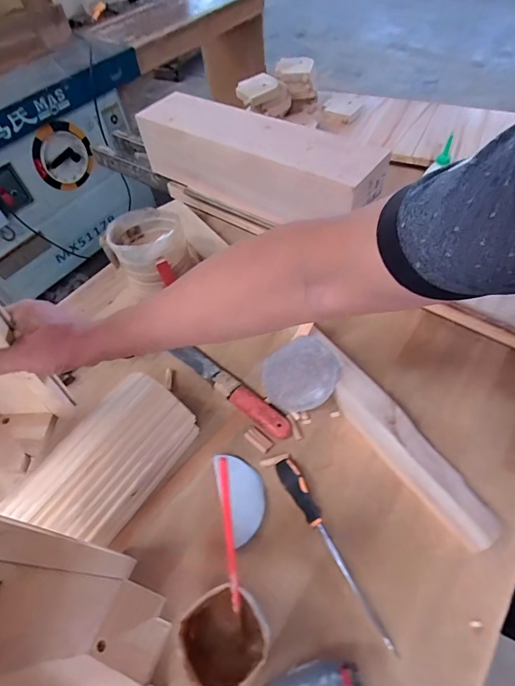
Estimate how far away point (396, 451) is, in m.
0.490
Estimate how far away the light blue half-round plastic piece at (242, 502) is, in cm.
49.6
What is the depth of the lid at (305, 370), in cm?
57.6
